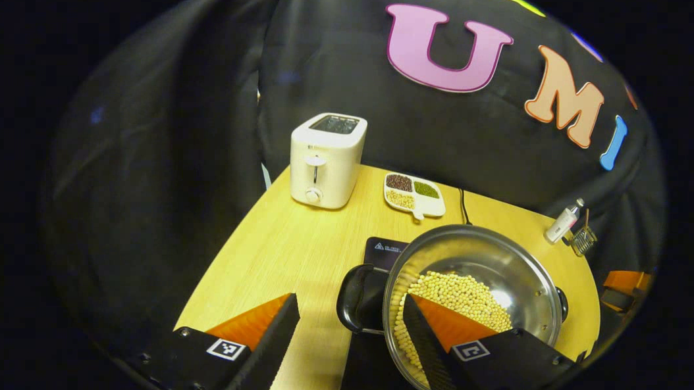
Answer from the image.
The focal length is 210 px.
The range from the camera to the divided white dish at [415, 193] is 469 mm.
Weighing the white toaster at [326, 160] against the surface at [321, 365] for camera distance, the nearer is the surface at [321, 365].
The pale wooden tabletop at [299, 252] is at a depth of 306 mm.
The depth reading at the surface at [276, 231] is 336 mm.
